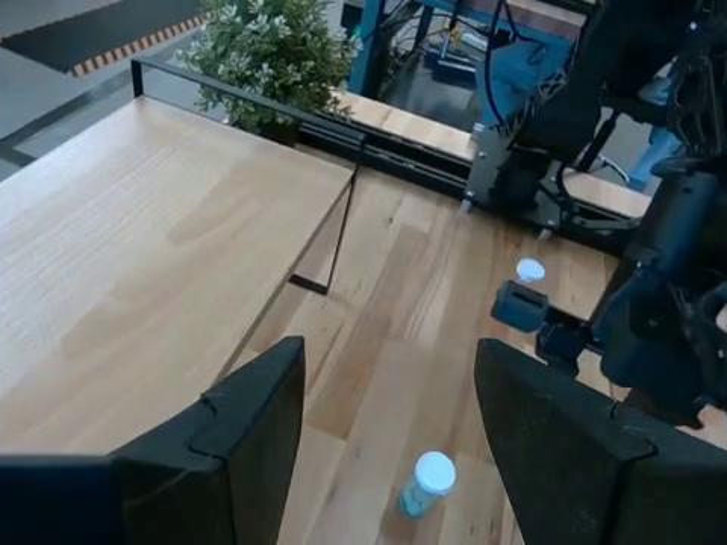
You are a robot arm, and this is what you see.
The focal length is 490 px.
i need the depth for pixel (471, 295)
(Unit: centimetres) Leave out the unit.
53.5
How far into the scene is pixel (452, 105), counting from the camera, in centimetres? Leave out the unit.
243.3
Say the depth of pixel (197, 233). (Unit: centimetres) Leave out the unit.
31.4
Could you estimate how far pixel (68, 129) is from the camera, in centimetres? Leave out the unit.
196.8
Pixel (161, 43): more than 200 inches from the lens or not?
No.
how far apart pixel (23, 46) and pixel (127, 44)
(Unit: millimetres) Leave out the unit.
474
